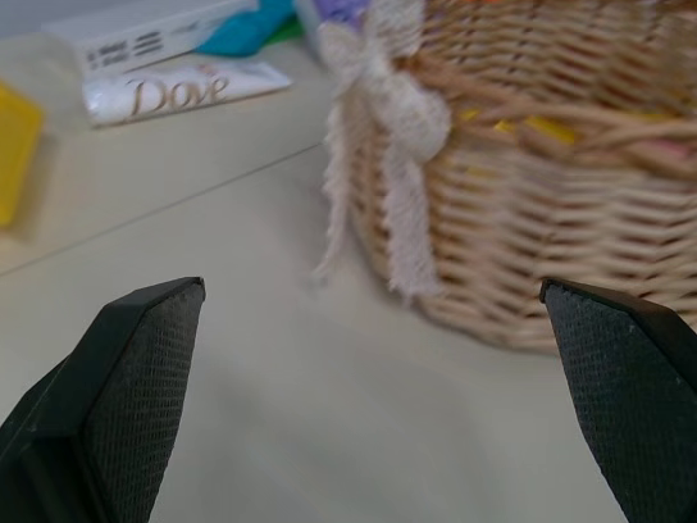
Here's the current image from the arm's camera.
Prompt: distance from camera to the basket at pixel (559, 169)? Answer in centimeters.
Response: 15.5 cm

Prompt: From the camera, how far is the point at (103, 89)? Answer in centimeters.
Response: 36.6 cm

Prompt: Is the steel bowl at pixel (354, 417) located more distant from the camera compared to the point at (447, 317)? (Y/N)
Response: Not in view

Prompt: i need the depth for the point at (427, 194)
Answer in centimeters.
Response: 18.4 cm

